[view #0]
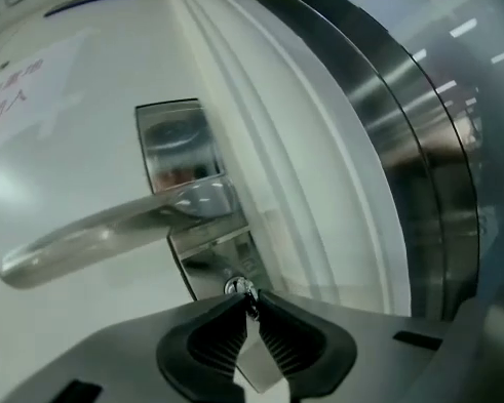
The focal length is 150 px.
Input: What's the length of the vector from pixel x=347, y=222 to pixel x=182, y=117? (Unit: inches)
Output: 7.5
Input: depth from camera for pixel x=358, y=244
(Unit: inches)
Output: 5.2
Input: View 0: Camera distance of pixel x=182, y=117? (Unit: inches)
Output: 5.4
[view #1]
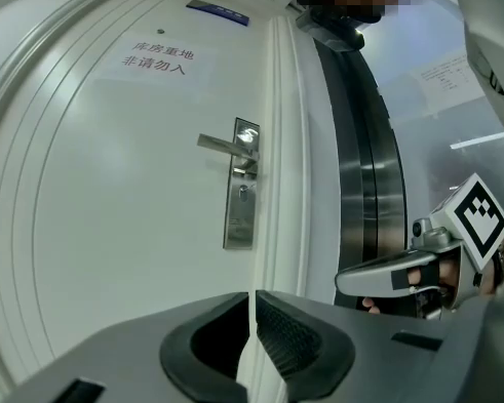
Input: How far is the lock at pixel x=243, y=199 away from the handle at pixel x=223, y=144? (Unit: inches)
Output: 5.1
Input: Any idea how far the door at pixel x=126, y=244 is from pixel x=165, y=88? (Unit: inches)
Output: 14.6
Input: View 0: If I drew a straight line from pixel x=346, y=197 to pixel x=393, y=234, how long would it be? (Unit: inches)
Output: 7.7
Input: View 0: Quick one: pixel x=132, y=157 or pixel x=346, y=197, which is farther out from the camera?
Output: pixel x=346, y=197
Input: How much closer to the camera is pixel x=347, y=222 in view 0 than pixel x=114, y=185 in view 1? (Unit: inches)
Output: 4.4
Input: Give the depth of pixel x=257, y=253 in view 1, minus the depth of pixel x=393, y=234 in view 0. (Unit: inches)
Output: 4.9
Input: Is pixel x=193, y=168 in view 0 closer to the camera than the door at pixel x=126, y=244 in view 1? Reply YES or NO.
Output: YES
